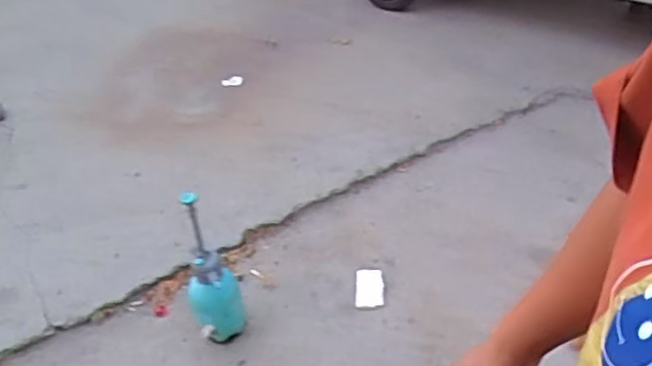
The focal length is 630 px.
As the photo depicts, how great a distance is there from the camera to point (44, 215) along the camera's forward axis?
2.156 meters

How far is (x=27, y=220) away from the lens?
213.4cm

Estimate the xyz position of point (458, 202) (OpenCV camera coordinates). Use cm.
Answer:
(45.8, 6.6, 216.1)

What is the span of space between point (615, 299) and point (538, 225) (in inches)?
73.07

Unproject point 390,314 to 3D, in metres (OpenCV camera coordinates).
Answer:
(0.184, 0.376, 1.787)

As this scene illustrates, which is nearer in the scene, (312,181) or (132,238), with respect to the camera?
(132,238)

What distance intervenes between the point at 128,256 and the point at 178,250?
0.515 feet

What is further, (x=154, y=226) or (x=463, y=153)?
(x=463, y=153)

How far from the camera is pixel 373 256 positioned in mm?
1995

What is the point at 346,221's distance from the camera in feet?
6.902

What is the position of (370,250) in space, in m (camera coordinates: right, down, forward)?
(0.144, 0.215, 2.009)

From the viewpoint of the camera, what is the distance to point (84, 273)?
193.0 cm

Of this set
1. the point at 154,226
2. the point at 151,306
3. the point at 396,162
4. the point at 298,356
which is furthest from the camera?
the point at 396,162

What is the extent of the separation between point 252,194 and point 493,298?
91.7 centimetres

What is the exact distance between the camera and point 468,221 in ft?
6.886

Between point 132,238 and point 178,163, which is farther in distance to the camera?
point 178,163

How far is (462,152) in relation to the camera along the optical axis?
2342 millimetres

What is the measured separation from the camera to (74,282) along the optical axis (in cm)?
189.9

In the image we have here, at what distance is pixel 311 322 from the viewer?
180.0 cm

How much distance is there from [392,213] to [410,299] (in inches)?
13.46

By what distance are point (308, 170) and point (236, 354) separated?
816mm

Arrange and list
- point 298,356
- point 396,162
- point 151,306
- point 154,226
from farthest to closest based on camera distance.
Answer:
point 396,162, point 154,226, point 151,306, point 298,356

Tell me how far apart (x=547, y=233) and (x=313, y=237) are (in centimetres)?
75.9
